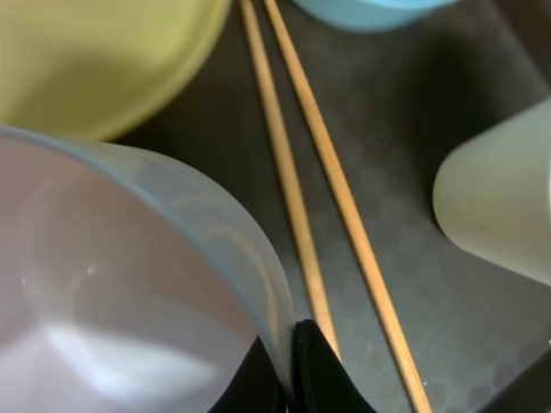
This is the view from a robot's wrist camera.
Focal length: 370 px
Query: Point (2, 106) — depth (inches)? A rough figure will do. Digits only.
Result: 6
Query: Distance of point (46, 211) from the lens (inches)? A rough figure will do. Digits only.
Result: 5
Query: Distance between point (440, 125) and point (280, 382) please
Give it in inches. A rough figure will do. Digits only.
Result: 6
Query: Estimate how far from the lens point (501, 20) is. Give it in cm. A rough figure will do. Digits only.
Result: 19
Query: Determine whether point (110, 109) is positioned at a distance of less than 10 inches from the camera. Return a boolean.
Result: True
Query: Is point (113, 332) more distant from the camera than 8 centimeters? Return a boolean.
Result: True
